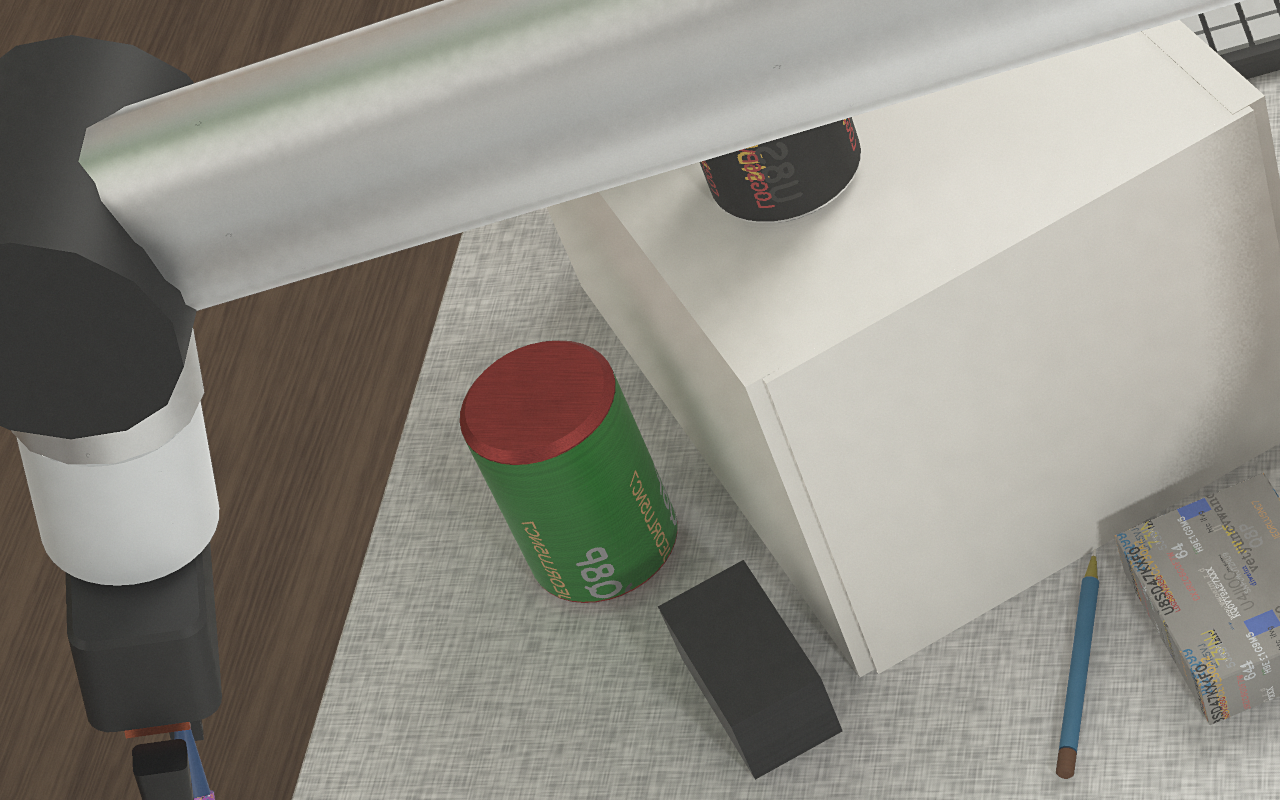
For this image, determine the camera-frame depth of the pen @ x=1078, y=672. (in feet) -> 4.0 feet.
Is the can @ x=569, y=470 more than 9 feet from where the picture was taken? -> No.
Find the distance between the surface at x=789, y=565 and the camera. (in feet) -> 4.2 feet.
